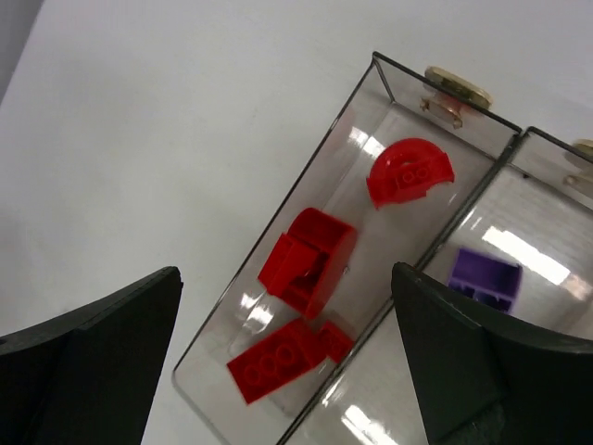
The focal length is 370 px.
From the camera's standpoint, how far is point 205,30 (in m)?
0.302

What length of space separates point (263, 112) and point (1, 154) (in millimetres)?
338

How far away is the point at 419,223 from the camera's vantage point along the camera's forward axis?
23.0cm

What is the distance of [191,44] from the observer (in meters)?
0.307

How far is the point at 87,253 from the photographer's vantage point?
34.8 centimetres

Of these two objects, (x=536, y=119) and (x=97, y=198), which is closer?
(x=536, y=119)

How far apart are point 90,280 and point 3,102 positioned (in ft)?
0.807

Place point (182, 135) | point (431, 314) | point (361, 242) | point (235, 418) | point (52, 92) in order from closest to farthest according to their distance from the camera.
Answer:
point (431, 314)
point (361, 242)
point (235, 418)
point (182, 135)
point (52, 92)

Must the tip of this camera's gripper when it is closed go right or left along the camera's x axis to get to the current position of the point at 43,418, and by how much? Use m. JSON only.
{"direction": "left", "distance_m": 0.044}

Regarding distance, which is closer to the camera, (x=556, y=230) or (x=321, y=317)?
(x=556, y=230)

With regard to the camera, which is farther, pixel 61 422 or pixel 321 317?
pixel 321 317

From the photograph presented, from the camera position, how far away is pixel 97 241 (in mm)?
343

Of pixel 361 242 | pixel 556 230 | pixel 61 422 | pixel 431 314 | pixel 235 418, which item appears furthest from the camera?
pixel 235 418

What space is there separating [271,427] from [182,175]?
8.18 inches

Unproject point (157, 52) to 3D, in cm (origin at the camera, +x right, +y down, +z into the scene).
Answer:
(-12.5, -15.3, 32.2)

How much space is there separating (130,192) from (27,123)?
0.176 m

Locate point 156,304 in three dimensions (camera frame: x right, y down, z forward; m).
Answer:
(-0.048, 0.027, 0.123)

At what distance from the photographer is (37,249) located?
0.379m

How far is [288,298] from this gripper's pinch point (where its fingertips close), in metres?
0.077

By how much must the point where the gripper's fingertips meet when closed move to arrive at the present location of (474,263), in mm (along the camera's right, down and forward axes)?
(95, 1, 37)

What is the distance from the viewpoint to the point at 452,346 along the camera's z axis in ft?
0.299

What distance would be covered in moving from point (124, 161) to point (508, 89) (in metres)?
0.307

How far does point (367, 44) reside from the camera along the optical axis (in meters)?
0.247

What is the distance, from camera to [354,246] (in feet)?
0.788

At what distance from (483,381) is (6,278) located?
0.484 metres

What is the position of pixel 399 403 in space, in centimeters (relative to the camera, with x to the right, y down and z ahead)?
(6.4, 11.3, 23.0)

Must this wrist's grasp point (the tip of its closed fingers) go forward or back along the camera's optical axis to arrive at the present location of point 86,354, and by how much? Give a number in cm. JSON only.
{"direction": "back", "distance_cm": 6.6}
